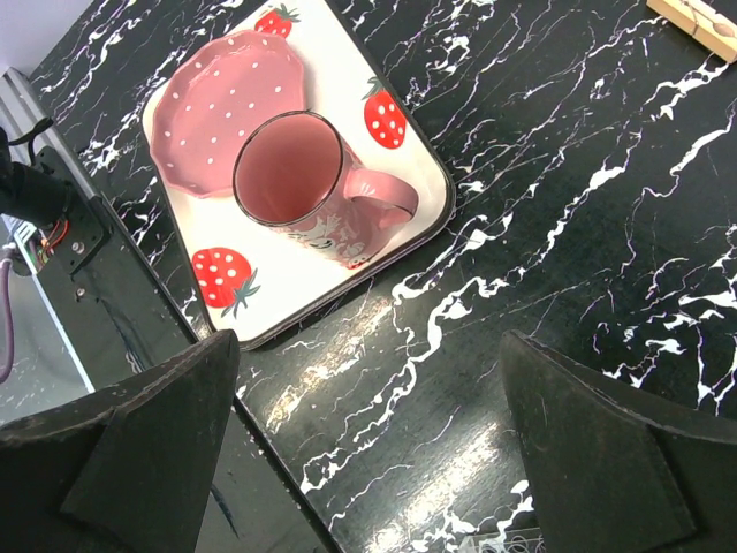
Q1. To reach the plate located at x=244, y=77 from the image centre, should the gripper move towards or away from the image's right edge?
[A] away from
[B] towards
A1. A

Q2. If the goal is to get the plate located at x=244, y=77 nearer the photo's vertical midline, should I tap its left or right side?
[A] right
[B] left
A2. B

